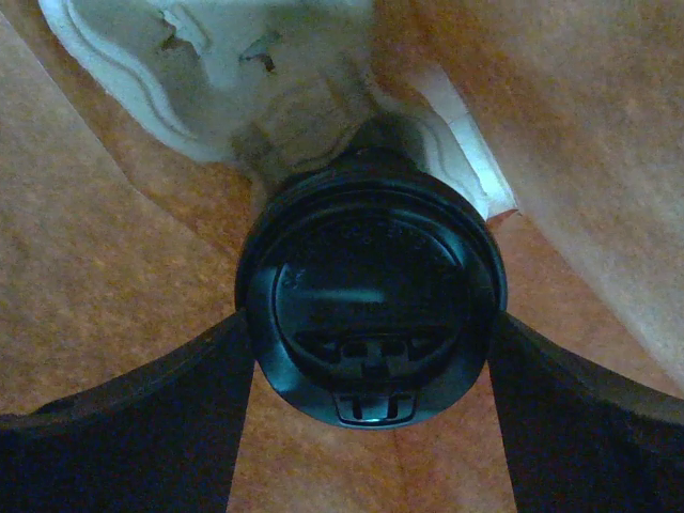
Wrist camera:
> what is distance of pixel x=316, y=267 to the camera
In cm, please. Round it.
Around 13 centimetres.
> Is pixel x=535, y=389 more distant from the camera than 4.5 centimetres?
Yes
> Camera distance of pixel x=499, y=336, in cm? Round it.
Looks like 12 centimetres.
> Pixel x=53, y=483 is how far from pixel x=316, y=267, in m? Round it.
Roughly 0.10 metres.
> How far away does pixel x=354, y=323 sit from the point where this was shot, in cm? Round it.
The depth is 14 centimetres.
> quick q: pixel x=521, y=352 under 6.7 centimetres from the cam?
No
